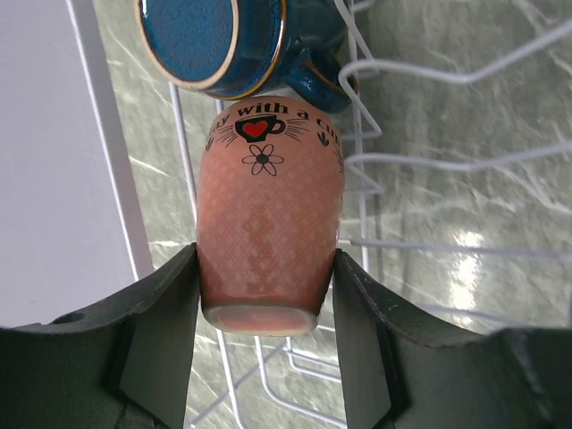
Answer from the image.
### After mirroring the image left-to-right, which would appear higher, the blue mug at x=227, y=49 or the pink mug at x=271, y=192?
The blue mug.

### Which of the blue mug at x=227, y=49 or the pink mug at x=271, y=192 sits with a smaller gap to the image's upper border?
The blue mug.

